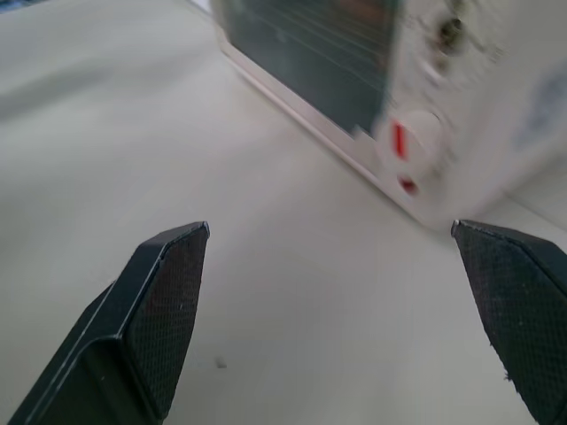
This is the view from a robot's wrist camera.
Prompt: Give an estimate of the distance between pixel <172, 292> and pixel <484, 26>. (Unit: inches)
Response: 5.9 inches.

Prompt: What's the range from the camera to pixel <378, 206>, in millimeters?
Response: 270 millimeters.

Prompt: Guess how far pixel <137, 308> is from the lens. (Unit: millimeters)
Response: 61 millimeters.

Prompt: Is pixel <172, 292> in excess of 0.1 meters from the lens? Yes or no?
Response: No.

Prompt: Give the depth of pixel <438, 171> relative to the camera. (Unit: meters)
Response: 0.192 meters.

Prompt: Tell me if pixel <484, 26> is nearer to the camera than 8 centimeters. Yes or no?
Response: No.

